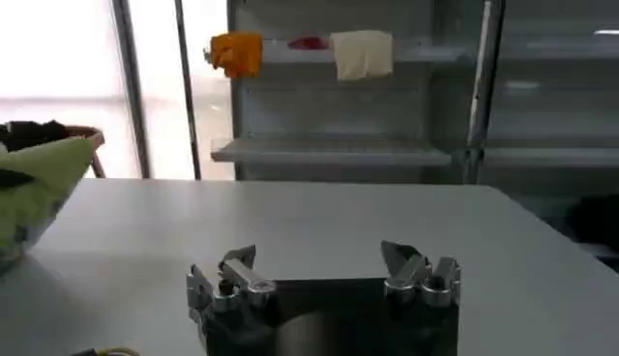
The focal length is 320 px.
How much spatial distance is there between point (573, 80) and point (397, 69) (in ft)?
2.41

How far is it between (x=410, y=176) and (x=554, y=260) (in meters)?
1.20

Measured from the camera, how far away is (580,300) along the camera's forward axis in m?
0.31

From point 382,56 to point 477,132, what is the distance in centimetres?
40.1

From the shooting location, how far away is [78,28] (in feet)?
5.88

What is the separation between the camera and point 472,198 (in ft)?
1.92

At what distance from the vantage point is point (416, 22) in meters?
1.40

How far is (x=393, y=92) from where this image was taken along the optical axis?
1467 millimetres

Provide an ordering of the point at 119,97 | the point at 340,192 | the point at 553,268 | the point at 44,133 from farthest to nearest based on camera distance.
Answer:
the point at 119,97 > the point at 44,133 > the point at 340,192 > the point at 553,268

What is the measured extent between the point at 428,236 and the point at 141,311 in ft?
1.17

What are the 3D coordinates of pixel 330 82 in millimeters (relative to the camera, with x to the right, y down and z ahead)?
(79, -468, 1480)

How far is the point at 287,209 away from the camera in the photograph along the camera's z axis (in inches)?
21.29

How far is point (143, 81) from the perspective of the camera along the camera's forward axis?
182.2cm

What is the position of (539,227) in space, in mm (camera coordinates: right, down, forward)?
(331, 64, 465)

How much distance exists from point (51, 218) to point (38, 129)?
1.82 metres

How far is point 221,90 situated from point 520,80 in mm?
1460

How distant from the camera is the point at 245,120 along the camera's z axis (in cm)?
157.3

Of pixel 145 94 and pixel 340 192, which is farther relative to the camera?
pixel 145 94

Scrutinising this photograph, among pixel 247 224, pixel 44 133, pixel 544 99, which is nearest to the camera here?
pixel 247 224

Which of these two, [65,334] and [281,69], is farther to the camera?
[281,69]

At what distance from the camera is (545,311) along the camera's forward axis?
297mm

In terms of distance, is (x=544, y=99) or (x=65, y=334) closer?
(x=65, y=334)

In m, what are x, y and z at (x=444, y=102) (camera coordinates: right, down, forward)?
(0.529, -0.330, 1.284)
